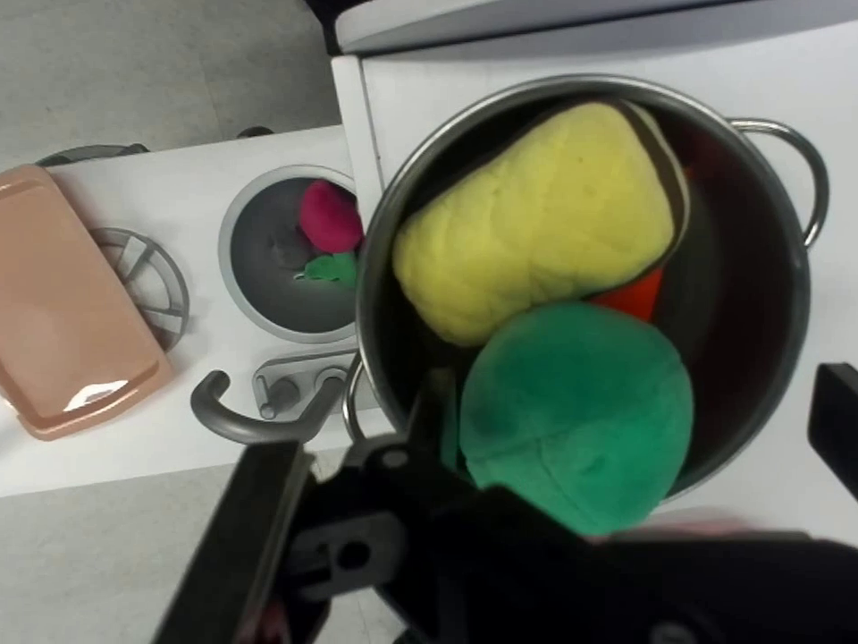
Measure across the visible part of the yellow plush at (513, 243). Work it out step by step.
True size ≈ 7.6 cm
Opposite edges: (412, 302), (653, 162)
Size in the image = sqrt((653 - 412)^2 + (302 - 162)^2) = 279 px
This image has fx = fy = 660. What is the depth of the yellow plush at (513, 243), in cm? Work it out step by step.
Depth = focal length * true size / size in the image = 660 * 7.6 / 279 = 18.0 cm
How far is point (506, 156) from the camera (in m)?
0.170
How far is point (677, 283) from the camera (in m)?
0.217
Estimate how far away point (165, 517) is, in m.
1.106
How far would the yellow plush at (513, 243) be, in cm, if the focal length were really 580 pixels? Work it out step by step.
Depth = focal length * true size / size in the image = 580 * 7.6 / 279 = 15.8 cm
